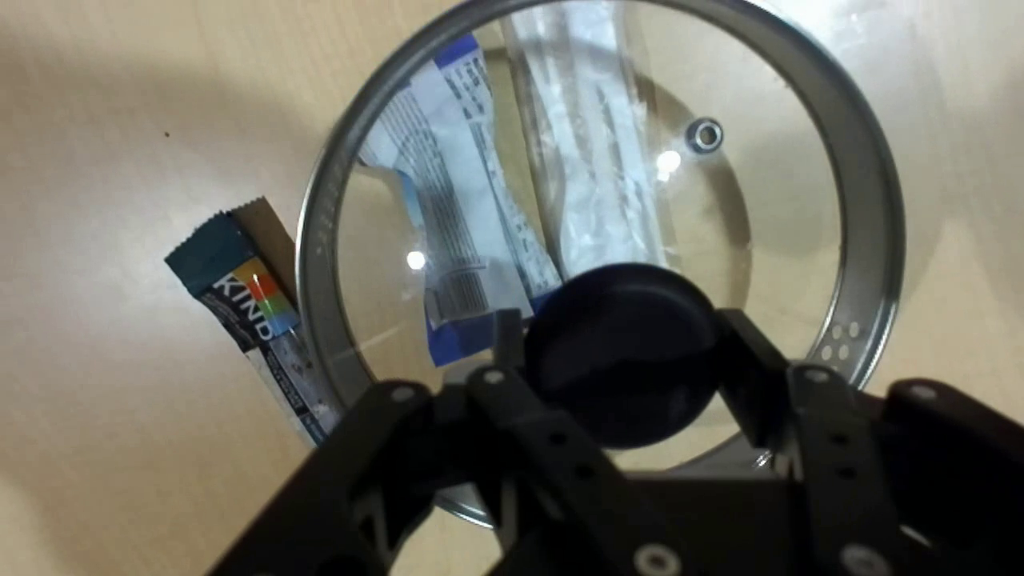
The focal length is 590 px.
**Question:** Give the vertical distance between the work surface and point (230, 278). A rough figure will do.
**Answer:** 23 millimeters.

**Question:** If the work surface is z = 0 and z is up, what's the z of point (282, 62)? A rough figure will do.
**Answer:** 0 millimeters.

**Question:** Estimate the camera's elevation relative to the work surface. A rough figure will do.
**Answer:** 275 millimeters.

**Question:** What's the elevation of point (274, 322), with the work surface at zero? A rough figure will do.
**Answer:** 21 millimeters.

